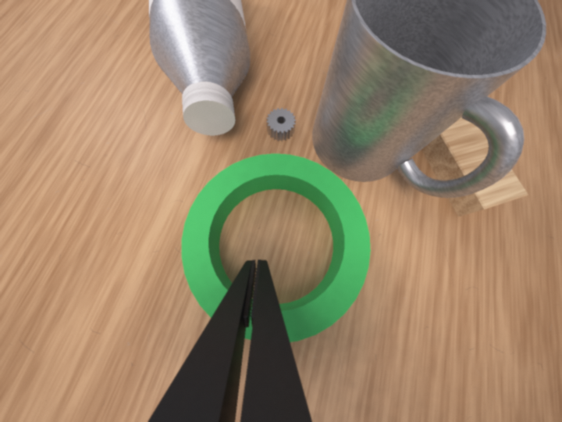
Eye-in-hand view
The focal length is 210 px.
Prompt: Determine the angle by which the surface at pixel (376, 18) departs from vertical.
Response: 1°

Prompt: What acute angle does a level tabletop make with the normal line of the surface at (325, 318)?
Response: 90°

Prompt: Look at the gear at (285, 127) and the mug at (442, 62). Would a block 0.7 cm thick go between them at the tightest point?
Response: yep

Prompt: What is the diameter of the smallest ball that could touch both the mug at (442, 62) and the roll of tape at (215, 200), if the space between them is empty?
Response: 1.4 cm

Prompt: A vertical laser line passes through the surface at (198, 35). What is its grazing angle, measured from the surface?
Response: 60°

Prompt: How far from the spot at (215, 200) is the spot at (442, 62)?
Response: 15.5 cm

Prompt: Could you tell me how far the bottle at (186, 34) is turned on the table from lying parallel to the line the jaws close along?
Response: 81°

